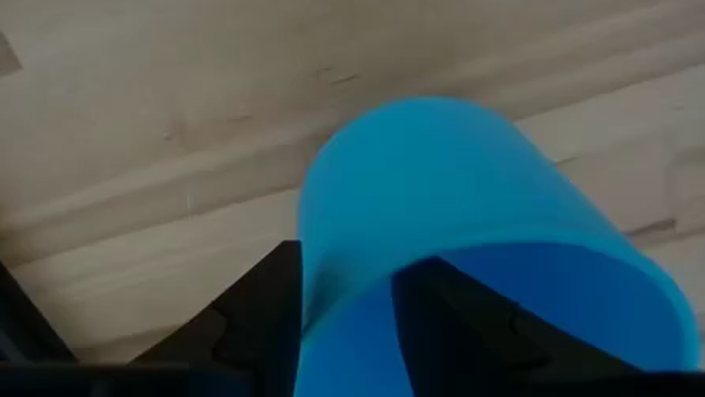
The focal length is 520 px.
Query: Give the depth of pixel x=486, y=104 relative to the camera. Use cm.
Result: about 17.9 cm
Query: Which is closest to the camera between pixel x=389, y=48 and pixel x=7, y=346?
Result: pixel x=389, y=48
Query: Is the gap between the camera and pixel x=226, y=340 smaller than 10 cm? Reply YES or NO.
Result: YES
